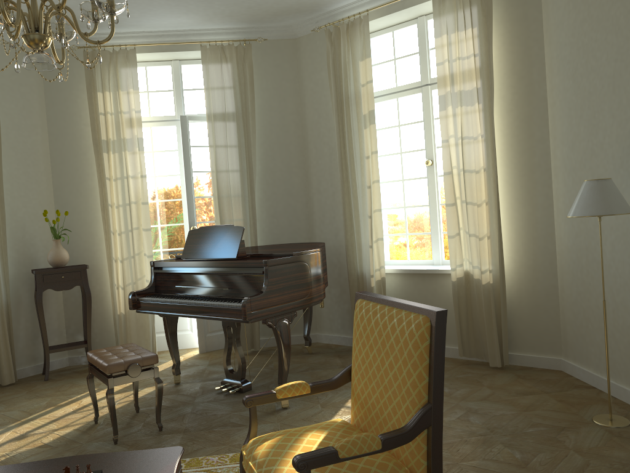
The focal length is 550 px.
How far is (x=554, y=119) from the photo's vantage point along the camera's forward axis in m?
4.46

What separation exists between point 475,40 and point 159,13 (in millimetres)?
3102

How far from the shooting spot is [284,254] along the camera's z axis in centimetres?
428

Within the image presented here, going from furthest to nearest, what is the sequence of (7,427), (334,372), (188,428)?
1. (334,372)
2. (7,427)
3. (188,428)

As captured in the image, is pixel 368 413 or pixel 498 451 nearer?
pixel 368 413

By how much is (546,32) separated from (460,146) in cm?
114

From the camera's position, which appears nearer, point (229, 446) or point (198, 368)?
point (229, 446)

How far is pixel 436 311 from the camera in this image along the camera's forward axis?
6.22 ft

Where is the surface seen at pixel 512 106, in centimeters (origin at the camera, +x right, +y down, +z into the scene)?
(171, -113, 474)

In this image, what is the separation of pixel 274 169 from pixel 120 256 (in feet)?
6.36

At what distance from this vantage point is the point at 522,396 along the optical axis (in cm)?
406

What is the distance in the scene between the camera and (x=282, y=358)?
4122 millimetres

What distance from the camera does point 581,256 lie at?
13.9 ft

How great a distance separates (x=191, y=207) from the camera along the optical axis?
6.15 metres

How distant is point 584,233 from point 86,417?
4.13 metres

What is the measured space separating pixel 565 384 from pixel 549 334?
525 millimetres

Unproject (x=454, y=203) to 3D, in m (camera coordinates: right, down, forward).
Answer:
(1.27, -0.30, 4.96)

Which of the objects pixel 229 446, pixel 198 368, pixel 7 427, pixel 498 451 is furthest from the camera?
pixel 198 368

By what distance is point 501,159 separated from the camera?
190 inches

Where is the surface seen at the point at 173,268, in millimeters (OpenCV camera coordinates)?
(-1251, 281, 4833)

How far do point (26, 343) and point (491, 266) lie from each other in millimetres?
4753

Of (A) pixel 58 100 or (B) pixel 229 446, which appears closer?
(B) pixel 229 446

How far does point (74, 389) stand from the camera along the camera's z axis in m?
5.12
